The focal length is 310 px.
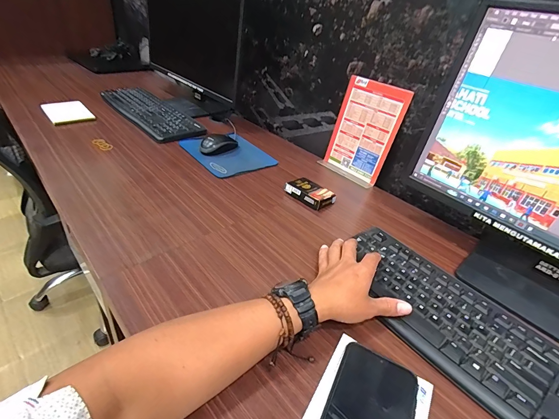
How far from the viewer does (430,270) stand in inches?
19.58

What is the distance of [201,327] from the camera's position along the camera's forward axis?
0.979 feet

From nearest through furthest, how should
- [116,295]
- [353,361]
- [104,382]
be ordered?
[104,382] < [353,361] < [116,295]

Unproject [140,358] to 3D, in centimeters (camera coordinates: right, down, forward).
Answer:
(-12.7, 13.4, 26.6)

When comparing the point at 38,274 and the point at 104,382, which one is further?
the point at 38,274

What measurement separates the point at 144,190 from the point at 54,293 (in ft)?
3.36

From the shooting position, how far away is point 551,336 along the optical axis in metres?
0.44

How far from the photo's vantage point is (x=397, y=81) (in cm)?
67.1

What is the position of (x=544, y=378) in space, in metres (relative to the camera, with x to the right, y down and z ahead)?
(0.299, 0.192, 0.376)

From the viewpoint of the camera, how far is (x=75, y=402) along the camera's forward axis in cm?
22.6

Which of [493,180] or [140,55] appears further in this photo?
[140,55]

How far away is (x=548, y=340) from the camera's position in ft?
1.40

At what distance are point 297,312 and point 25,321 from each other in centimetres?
131.3

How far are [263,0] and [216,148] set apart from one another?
45.6 centimetres

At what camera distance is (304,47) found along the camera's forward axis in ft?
2.66

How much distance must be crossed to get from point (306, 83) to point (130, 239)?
2.012 feet

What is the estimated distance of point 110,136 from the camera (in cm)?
78.5

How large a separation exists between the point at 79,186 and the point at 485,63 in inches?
28.23

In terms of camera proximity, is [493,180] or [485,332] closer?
[485,332]

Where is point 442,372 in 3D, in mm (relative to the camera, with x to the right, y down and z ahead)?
(192, 194, 382)

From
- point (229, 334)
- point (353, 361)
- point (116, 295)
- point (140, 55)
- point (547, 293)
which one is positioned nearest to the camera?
point (229, 334)

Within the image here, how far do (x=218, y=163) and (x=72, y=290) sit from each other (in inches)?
40.00

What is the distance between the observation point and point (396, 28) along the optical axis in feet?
2.12
